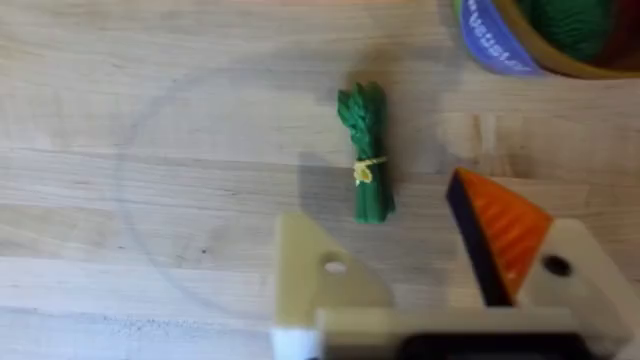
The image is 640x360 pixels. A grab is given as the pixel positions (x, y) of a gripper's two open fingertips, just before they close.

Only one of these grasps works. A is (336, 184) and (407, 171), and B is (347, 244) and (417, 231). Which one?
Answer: A

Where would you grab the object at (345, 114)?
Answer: [[339, 157], [399, 149]]

